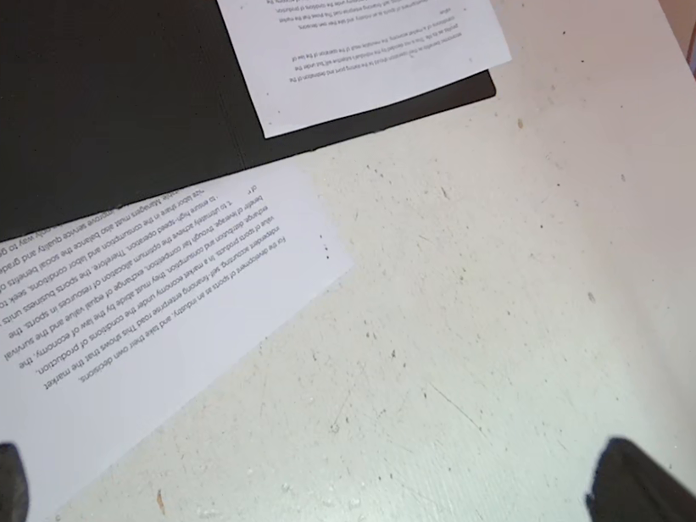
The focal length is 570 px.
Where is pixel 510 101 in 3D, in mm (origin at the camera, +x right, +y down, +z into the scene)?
(130, -123, 458)

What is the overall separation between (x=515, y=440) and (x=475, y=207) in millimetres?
142

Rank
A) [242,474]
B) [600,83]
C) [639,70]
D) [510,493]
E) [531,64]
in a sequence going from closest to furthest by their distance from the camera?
[242,474] < [510,493] < [531,64] < [600,83] < [639,70]

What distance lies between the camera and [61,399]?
25.3cm

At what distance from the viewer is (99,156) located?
27.2 cm

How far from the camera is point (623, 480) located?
0.097m

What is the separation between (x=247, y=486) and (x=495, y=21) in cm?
37.8

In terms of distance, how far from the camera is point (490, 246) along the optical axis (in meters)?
0.414

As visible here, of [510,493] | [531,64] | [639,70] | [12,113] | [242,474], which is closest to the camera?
[12,113]

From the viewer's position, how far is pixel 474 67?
17.33 inches

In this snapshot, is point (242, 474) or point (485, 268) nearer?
point (242, 474)

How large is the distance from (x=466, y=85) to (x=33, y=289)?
1.064ft

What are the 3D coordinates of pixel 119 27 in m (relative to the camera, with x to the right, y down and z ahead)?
(-0.125, -0.119, 0.286)

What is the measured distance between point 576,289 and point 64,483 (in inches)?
14.35

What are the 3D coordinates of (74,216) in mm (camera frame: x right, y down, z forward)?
(-131, -21, 263)

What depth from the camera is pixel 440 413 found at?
1.204 feet

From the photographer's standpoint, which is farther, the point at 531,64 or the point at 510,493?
the point at 531,64

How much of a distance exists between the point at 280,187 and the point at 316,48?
0.096m

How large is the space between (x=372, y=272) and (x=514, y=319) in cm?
11.8

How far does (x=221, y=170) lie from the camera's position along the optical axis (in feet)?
1.009

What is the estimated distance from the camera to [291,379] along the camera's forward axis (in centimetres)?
31.6

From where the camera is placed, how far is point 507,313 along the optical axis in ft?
1.353

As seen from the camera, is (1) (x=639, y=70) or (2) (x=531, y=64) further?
(1) (x=639, y=70)
